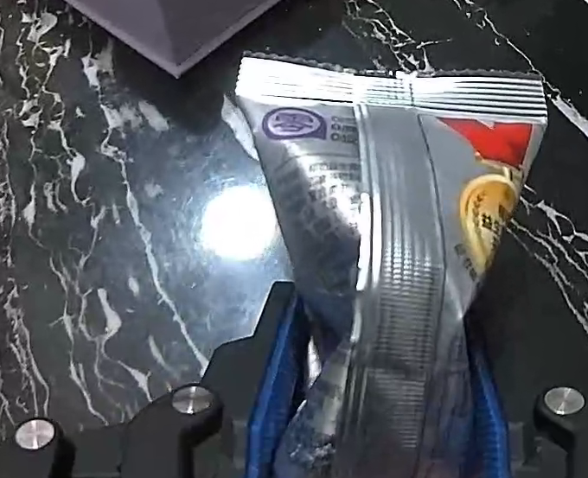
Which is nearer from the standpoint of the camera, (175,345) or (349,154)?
(349,154)

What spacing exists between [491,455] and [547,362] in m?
0.06

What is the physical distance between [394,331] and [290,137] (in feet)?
0.13

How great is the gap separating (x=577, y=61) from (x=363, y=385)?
158 millimetres

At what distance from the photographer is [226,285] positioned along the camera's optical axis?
0.460 ft

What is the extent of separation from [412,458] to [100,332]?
9.2 cm

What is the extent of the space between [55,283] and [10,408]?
0.04 meters

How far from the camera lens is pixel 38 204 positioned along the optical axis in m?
0.16

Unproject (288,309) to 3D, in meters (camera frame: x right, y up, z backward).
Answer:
(-0.001, -0.014, -0.103)

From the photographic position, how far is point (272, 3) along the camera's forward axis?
7.47 inches

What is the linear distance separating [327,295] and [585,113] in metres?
0.12

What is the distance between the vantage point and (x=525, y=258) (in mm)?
136

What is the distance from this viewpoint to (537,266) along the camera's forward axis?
0.440 ft

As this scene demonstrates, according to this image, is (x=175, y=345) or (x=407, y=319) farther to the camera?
(x=175, y=345)

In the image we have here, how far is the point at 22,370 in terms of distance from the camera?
0.13 meters

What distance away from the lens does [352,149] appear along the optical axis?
0.09 m

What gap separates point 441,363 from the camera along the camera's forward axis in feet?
0.25

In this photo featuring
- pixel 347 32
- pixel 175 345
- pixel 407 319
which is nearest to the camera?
pixel 407 319

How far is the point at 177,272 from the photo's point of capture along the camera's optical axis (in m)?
0.14

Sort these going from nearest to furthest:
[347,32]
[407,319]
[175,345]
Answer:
[407,319] → [175,345] → [347,32]

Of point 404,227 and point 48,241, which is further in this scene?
point 48,241

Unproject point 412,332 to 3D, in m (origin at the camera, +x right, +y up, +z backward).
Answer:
(0.017, -0.014, -0.074)

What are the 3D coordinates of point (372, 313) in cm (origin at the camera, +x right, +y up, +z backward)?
(1.1, -1.1, -7.5)
